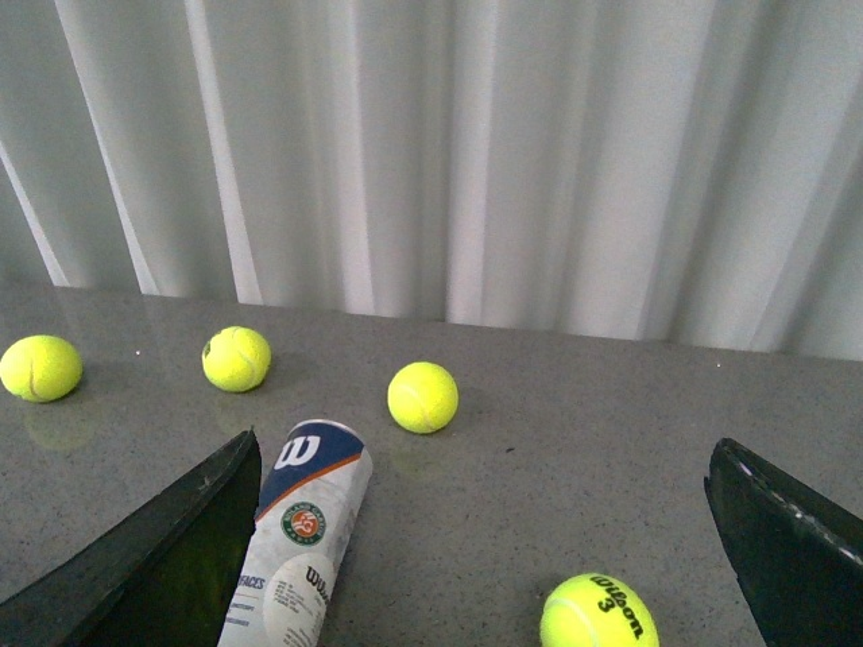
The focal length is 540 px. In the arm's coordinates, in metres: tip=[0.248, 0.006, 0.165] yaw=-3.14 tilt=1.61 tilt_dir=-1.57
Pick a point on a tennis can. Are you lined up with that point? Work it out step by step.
Tennis can: at (304, 541)
Spot straight below the gripper: below the image
Offset right in the image ≈ -0.092 m
Offset up in the image ≈ 0.154 m
Image right, in the arm's axes = (cos(yaw), sin(yaw)) = (cos(-3.14), sin(-3.14)) = (-1.000, -0.002)
Image up, in the arm's axes = (-sin(yaw), cos(yaw)) = (0.002, -1.000)
Move = offset right × image right + offset up × image up = -0.092 × (-1.000, -0.002) + 0.154 × (0.002, -1.000) = (0.092, -0.154) m
Target = tip + move = (0.248, 0.006) + (0.092, -0.154) = (0.340, -0.148) m
Length of the move = √(0.092² + (-0.154)²) = 0.179 m
Lined up (within 0.02 m)? 0.179 ≥ 0.02, so no
